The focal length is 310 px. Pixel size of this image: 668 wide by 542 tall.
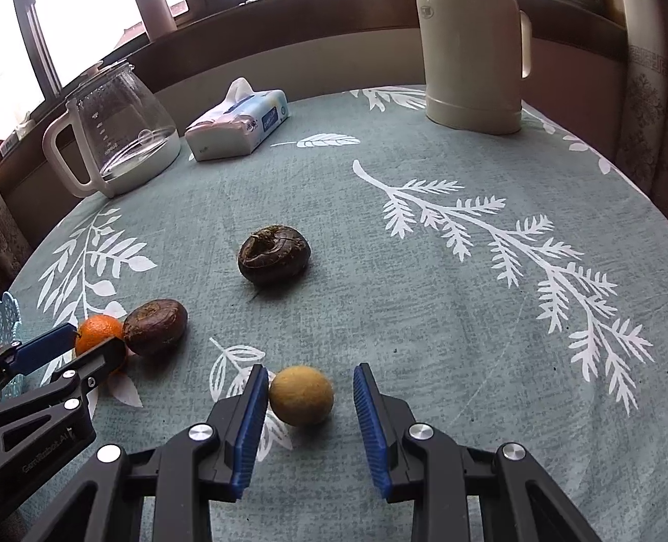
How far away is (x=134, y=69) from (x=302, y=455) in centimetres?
75.7

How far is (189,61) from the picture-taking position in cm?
49.0

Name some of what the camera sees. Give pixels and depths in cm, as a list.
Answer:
- small yellow-brown fruit (302, 395): 11.1 cm

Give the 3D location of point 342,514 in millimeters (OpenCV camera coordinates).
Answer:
(5, 93, 94)

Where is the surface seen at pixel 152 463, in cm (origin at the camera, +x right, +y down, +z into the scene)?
(-4.6, 5.0, 6.0)

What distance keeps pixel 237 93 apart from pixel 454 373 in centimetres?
42.6

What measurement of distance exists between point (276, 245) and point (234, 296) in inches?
1.65

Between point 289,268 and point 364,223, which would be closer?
point 289,268

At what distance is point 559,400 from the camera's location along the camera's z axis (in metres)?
0.107

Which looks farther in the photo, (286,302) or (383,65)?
(383,65)

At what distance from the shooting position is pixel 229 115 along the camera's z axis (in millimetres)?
331

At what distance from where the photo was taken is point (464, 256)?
17.6 cm

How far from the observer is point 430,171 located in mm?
245

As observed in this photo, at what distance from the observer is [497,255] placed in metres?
0.172

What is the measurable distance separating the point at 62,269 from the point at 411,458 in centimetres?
38.2

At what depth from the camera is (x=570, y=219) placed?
18.4 centimetres

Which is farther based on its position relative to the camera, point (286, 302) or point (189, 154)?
point (189, 154)

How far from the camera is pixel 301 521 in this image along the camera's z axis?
93mm
